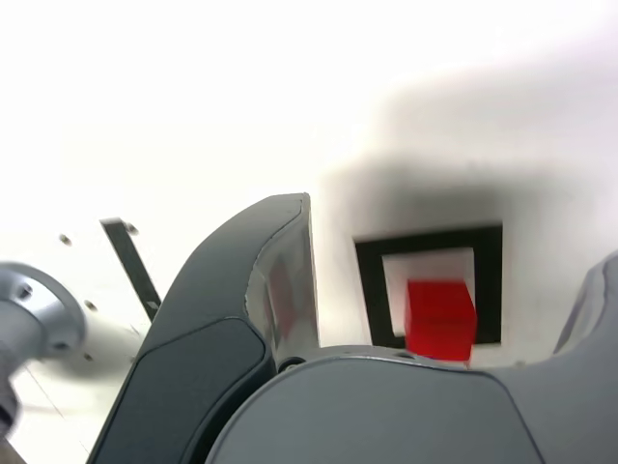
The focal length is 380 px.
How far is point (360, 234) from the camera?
262 mm

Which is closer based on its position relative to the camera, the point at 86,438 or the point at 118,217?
the point at 118,217

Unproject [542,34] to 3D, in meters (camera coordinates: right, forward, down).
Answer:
(0.122, 0.193, -0.102)

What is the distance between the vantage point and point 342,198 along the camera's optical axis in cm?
25.2

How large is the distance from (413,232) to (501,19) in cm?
12.9

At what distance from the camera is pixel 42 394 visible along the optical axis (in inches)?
16.13

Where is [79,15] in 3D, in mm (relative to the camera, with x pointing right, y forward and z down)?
(-136, 224, -130)

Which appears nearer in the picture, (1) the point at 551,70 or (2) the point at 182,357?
(2) the point at 182,357

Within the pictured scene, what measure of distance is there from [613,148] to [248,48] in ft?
0.71

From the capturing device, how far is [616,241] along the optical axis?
0.776 feet

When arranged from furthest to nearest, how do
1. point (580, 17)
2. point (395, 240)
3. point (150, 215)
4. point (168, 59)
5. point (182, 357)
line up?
1. point (150, 215)
2. point (395, 240)
3. point (168, 59)
4. point (580, 17)
5. point (182, 357)

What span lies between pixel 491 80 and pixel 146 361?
21.9cm

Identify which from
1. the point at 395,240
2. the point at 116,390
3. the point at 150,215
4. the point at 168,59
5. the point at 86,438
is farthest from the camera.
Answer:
the point at 86,438

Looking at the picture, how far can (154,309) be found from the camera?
0.33m

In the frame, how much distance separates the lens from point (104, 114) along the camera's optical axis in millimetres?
250

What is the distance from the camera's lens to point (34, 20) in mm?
229

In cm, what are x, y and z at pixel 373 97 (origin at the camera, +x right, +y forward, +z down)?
(3.9, 22.0, -7.9)

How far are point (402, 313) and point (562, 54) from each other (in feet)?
0.62

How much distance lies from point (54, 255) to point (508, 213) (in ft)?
1.15

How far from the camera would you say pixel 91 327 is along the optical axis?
34.7cm

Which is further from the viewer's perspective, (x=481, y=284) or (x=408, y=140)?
(x=481, y=284)

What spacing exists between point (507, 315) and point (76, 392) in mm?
427

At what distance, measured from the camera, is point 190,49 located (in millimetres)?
223
